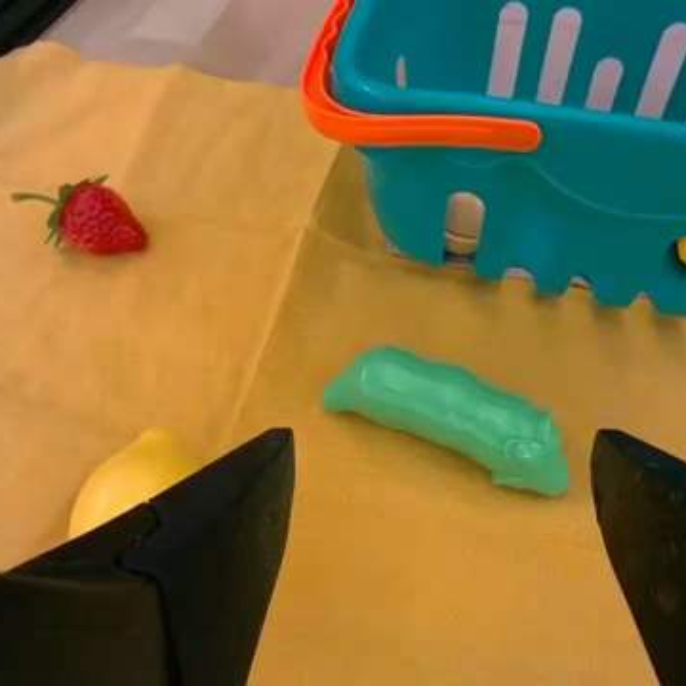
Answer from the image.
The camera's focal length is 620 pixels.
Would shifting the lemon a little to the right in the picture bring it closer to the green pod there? yes
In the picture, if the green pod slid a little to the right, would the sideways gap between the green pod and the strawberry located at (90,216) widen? yes
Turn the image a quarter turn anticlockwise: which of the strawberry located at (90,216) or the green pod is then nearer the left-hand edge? the strawberry
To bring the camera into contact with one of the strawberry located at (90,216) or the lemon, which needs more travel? the strawberry
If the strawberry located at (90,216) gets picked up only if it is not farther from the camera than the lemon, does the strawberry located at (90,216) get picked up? no
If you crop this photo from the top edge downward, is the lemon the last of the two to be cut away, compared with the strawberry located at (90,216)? yes
